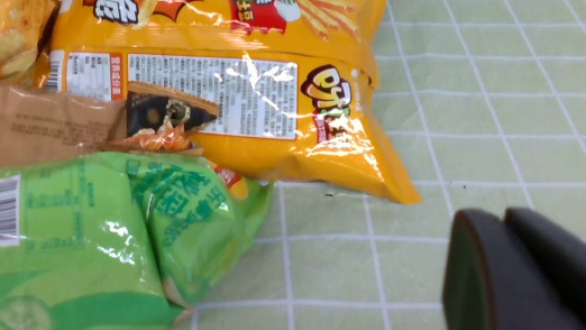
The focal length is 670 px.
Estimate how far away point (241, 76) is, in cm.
38.8
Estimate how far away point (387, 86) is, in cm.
48.0
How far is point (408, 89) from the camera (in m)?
0.48
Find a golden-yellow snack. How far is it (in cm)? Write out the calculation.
Pixel: (268, 42)
Opposite edges: (52, 43), (377, 73)
Size in the image = √((377 - 52)² + (73 - 43)²) = 326 px
Physical size ≈ 20.6 cm
Distance from the camera = focal length × physical size / size in the image = 670 × 20.6 / 326 = 42.3 cm
